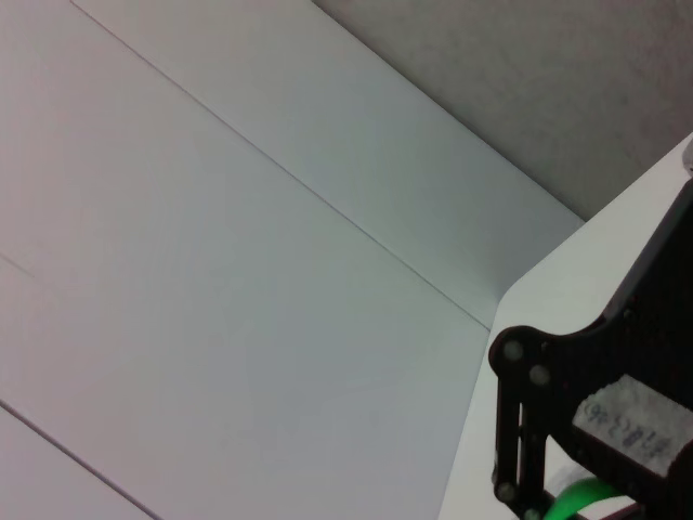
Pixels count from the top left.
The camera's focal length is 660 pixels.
Distance from the spot at pixel x=64, y=74 to the spot at pixel x=219, y=428?
1: 36.8 centimeters 2: 10.5 centimeters 3: 19.7 centimeters

1

Distance from the spot at pixel x=454, y=59 to the spot at pixel x=282, y=63?
1: 13.7 centimeters 2: 3.9 centimeters 3: 25.6 centimeters 4: 7.3 centimeters

3

Distance from the spot at pixel x=93, y=449 to the spot at pixel x=221, y=394?
1: 17.3 centimeters 2: 10.7 centimeters

2

How far is the spot at pixel x=454, y=59 from me, looking through this camera?
1: 130.6 centimeters 2: 65.7 centimeters 3: 92.6 centimeters

3

Need depth of the spot at pixel x=219, y=428 from the camera.
1: 24.8 centimeters 2: 51.8 centimeters

2

I'd like the distance from the camera to the spot at pixel x=252, y=82.
1: 77.4 centimeters 2: 123.5 centimeters

1

Given 30 centimeters, is the spot at pixel x=64, y=74 nearer the camera than that?
1: Yes 2: No

2

Camera-to-spot at pixel x=93, y=449 range?
1: 17.1 centimeters 2: 46.3 centimeters 3: 28.2 centimeters 4: 76.2 centimeters

2

